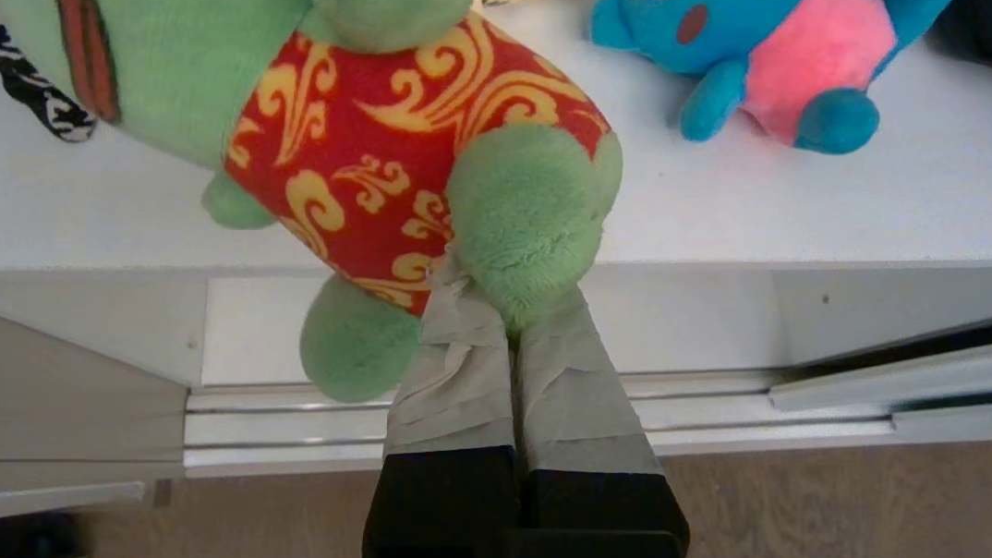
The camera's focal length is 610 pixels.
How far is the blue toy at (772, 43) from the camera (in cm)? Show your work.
True size ≈ 16.4 cm
Opposite edges: (598, 43), (909, 43)
Size in the image = 909 − 598 = 311 px
Depth = focal length × true size ÷ size in the image = 610 × 16.4 ÷ 311 = 32.2 cm
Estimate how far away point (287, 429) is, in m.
0.746
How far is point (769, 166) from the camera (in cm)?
36.3
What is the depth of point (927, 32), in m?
0.402
